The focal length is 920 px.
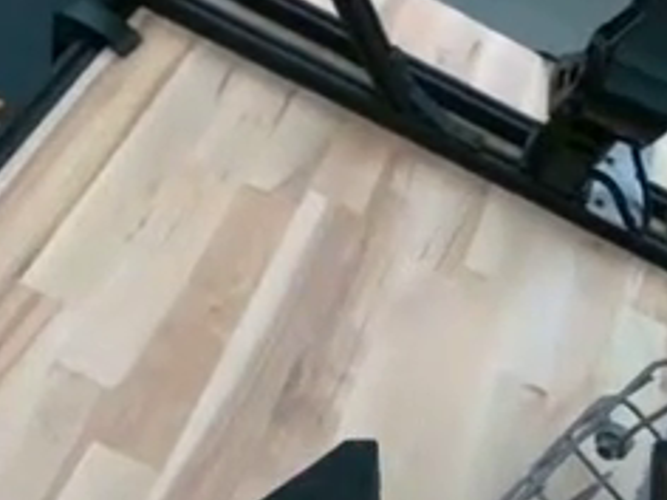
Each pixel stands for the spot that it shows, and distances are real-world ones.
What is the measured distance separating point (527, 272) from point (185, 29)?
0.34 m

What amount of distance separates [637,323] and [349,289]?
242mm

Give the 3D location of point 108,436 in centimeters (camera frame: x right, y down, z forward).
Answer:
(-13.1, 11.1, 55.0)

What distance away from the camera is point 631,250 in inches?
29.70

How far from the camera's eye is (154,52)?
73.6 cm

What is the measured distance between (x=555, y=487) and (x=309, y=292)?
0.22m

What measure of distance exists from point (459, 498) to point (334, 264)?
191 mm

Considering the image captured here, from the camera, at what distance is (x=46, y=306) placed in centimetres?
58.8

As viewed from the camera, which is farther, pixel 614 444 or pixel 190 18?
pixel 190 18

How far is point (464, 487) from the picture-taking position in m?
0.59

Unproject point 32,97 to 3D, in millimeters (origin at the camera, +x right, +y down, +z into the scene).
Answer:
(-208, -106, 675)

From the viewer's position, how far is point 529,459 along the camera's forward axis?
61.7 cm

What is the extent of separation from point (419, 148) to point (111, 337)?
1.001ft

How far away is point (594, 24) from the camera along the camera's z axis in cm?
225.6

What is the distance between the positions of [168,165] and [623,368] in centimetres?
37.3

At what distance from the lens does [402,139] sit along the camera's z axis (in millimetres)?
759

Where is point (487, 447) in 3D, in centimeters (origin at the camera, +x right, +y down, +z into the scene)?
(10.6, 13.6, 61.2)

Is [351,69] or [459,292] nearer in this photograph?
[459,292]

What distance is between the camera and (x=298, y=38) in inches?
30.44

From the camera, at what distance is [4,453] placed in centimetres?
52.7
